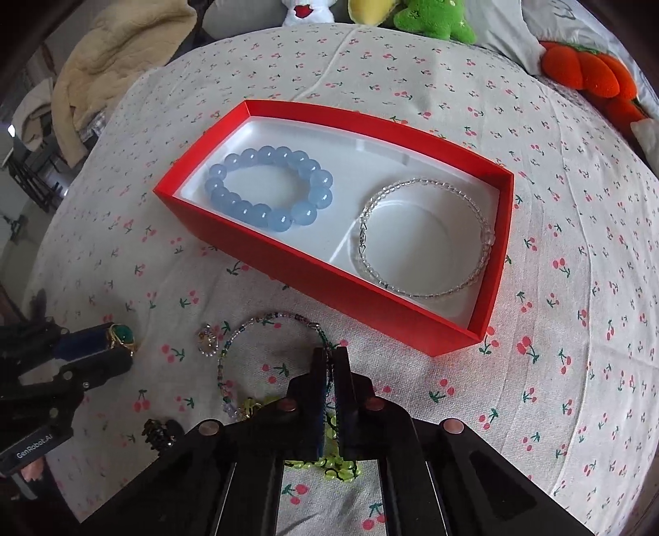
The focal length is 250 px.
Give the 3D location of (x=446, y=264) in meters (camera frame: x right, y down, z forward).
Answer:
(0.050, -0.011, 0.102)

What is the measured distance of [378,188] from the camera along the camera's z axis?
11.9 centimetres

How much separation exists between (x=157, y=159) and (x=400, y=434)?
30.5 centimetres

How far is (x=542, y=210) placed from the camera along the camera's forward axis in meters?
0.140

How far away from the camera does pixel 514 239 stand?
0.139m

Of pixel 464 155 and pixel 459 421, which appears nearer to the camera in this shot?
pixel 459 421

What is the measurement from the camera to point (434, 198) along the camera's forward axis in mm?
112

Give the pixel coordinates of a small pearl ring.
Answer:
(207, 339)

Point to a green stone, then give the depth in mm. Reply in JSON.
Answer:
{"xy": [122, 334], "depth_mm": 124}

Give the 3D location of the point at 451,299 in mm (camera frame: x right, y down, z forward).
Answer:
(48, 4, 93)

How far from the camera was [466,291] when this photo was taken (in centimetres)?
9.2

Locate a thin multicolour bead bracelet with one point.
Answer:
(246, 330)

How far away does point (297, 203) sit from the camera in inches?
4.59

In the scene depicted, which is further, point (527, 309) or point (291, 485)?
point (527, 309)

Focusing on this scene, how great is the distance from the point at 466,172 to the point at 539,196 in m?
0.106

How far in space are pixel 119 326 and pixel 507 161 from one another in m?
0.330

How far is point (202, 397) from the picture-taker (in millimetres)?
123

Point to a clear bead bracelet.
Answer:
(424,239)

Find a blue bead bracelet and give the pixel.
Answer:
(268, 185)

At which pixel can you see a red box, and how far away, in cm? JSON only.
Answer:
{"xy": [370, 300], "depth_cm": 9.0}

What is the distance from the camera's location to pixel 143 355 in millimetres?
131

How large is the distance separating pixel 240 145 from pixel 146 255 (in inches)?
4.18

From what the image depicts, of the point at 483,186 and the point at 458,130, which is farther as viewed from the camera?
the point at 458,130
